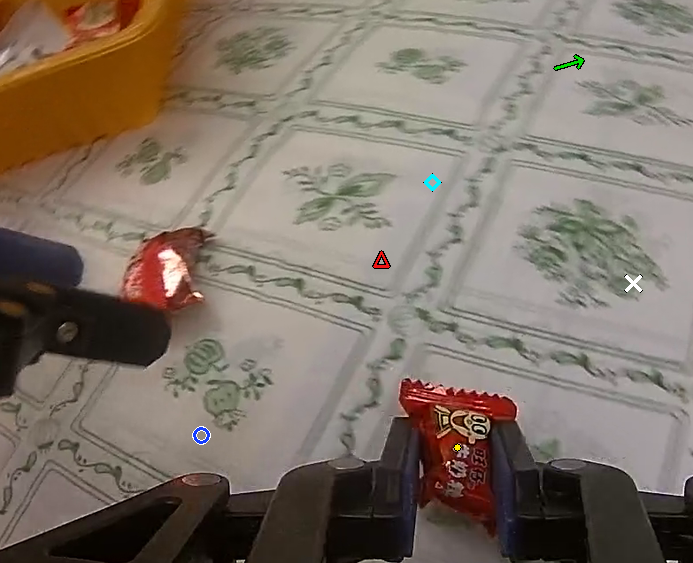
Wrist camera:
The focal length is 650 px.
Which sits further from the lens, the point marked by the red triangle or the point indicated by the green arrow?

The point indicated by the green arrow is deeper.

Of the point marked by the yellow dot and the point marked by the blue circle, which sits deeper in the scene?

Farther: the point marked by the blue circle

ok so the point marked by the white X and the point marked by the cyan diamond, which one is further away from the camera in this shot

The point marked by the cyan diamond is farther.

